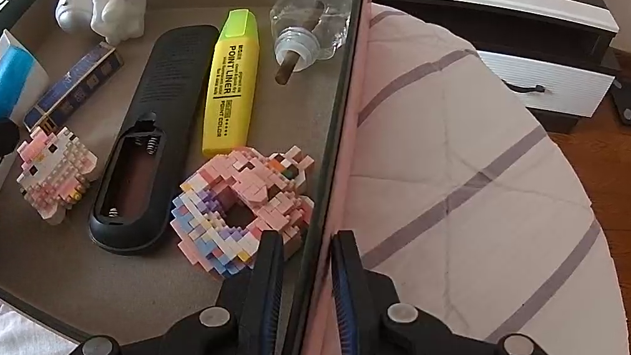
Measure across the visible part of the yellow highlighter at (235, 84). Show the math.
Real size ~ 2.5 cm
Opposite edges: (209, 80), (255, 87)
Size in pixels = sqrt((255 - 209)**2 + (87 - 80)**2) = 47 px
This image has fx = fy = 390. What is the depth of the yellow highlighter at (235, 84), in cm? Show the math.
Depth = focal length * real size / size in pixels = 390 * 2.5 / 47 = 20.7 cm
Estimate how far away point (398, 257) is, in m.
0.152
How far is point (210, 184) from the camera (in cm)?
15.3
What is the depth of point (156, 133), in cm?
18.2
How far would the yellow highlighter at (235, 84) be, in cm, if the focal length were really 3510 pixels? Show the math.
Depth = focal length * real size / size in pixels = 3510 * 2.5 / 47 = 186.7 cm
